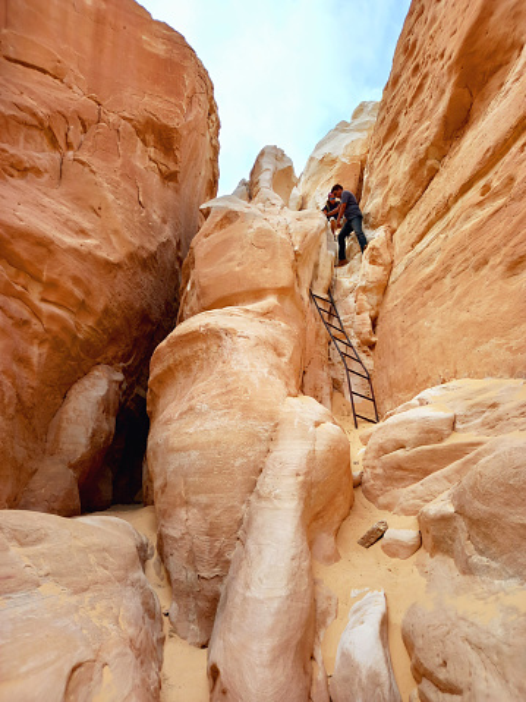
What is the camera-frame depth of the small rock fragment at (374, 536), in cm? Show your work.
Edges: (361, 546), (386, 522)
Real size parallel to the image plane: about 25.1 cm
Size in pixels = sqrt((386 - 361)^2 + (546 - 522)^2) = 35 px
Focal length: about 370 px
Depth = focal length * real size / size in pixels = 370 * 25.1 / 35 = 265.3 cm
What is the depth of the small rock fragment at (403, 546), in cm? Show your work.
Edges: (380, 544), (421, 544)
Real size parallel to the image plane: about 26.3 cm
Size in pixels = 421 - 380 = 41 px
Depth = focal length * real size / size in pixels = 370 * 26.3 / 41 = 237.3 cm
